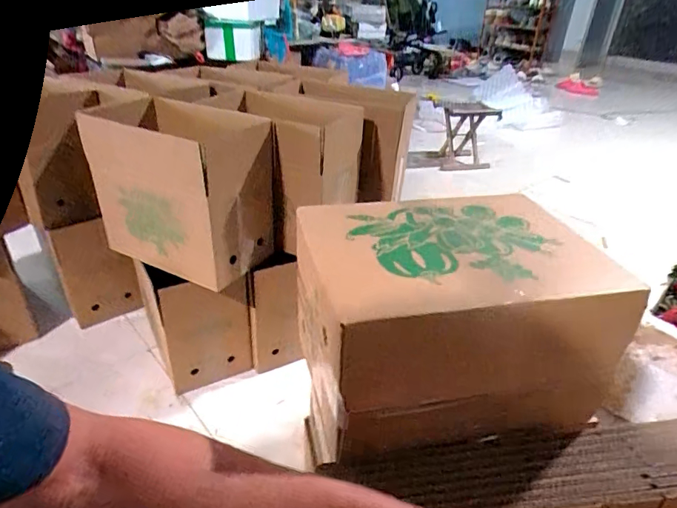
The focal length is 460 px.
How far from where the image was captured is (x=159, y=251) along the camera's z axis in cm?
83.3

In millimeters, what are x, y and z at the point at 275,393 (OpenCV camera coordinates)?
(-139, 305, 1005)

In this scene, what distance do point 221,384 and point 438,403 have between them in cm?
71.8

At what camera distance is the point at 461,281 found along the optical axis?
1.290 ft

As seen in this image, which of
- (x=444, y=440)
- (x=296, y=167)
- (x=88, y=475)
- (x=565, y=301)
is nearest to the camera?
(x=88, y=475)

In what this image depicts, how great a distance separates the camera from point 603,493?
0.413 m

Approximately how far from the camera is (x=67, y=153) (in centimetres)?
93.8

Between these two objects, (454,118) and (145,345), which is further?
(454,118)

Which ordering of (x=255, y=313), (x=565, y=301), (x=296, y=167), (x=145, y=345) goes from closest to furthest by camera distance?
(x=565, y=301)
(x=296, y=167)
(x=255, y=313)
(x=145, y=345)

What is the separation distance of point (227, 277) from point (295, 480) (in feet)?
1.698

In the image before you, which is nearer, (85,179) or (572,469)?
(572,469)

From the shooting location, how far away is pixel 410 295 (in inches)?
14.74

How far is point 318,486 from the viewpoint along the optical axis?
338 mm

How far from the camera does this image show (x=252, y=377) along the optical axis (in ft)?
3.341

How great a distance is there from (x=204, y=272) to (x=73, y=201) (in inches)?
15.34

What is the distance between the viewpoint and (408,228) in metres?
0.469

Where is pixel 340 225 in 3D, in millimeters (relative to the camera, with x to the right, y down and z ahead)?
(2, -29, 468)

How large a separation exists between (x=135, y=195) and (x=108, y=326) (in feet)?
1.570

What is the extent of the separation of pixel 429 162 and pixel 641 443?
1755 millimetres

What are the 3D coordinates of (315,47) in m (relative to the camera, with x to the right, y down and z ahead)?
(-0.115, -1.020, 2.263)

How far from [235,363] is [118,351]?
33.0 cm

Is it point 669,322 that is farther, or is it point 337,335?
point 669,322

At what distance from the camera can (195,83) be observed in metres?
0.996
